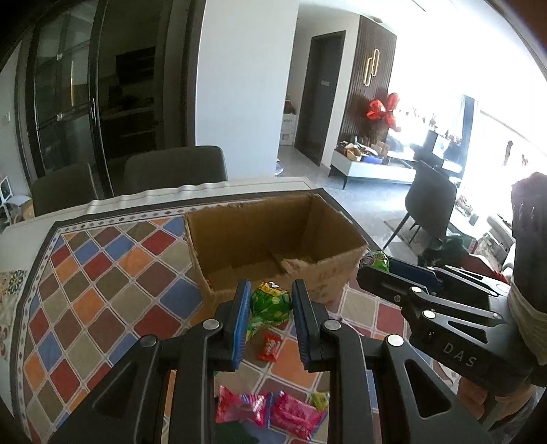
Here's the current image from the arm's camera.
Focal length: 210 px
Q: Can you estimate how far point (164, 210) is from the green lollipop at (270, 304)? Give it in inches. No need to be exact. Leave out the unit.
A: 21
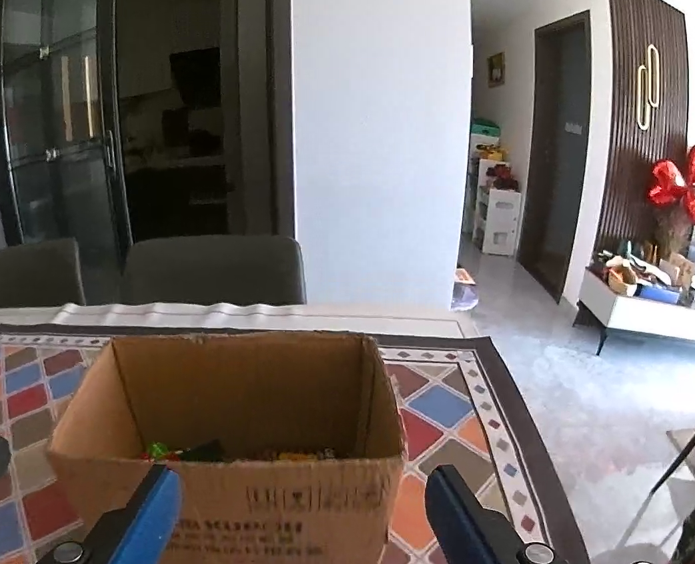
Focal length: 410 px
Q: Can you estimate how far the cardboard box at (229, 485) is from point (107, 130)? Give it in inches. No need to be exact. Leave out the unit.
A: 65
